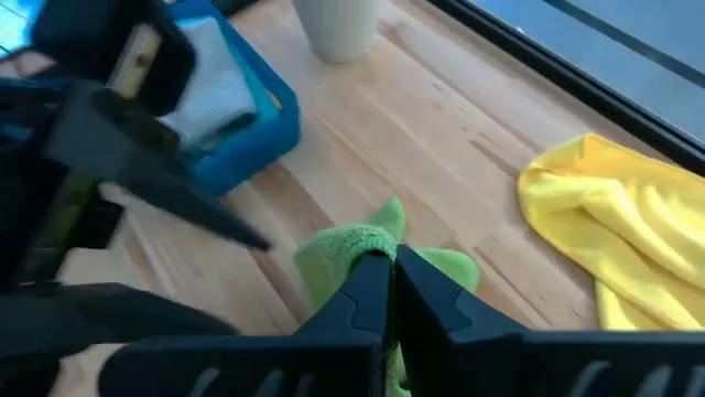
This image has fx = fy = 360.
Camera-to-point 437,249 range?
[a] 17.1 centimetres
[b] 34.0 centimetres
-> b
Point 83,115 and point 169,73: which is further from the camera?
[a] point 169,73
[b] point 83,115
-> a
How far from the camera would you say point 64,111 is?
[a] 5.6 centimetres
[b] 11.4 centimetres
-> b
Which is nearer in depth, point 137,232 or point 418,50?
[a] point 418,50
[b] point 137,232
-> b
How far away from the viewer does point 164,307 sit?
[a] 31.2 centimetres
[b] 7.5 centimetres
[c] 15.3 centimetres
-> c
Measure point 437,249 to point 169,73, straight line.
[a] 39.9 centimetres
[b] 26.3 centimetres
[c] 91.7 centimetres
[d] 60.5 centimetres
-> b
